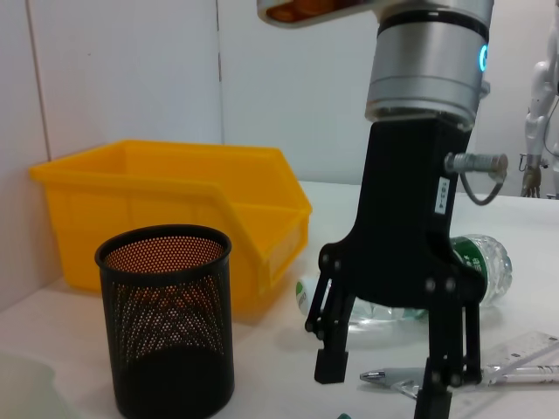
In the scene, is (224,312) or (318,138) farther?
(318,138)

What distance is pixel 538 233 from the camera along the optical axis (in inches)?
24.71

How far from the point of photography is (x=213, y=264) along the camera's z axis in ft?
1.03

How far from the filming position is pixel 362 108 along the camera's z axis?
32.22 inches

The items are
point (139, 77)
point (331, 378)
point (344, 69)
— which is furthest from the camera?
point (344, 69)

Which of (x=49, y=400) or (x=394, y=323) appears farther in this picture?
(x=394, y=323)

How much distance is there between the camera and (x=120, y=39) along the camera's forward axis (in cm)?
60.0

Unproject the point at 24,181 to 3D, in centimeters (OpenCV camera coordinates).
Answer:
(-22.3, -2.8, 48.3)

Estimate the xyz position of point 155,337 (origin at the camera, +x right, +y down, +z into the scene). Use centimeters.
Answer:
(-7.0, 7.4, 31.6)

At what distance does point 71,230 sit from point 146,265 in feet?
0.49

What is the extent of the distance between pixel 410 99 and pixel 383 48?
0.03 metres

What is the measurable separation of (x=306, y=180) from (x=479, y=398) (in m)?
0.56

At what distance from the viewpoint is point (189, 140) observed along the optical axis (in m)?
0.78

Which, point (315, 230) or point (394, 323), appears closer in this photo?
point (394, 323)

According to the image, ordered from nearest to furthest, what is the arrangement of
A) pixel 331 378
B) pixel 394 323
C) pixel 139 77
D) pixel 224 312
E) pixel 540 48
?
pixel 331 378 < pixel 224 312 < pixel 394 323 < pixel 139 77 < pixel 540 48

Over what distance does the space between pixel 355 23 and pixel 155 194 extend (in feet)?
1.59

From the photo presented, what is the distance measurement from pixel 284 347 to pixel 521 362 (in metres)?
0.17

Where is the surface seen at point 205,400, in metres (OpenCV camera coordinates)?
(-0.042, 0.118, 0.334)

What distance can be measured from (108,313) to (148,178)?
14.3cm

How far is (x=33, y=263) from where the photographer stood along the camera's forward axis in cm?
50.2

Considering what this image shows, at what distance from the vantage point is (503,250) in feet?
1.48

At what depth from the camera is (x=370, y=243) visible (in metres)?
0.25

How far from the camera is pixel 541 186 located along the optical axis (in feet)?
7.18
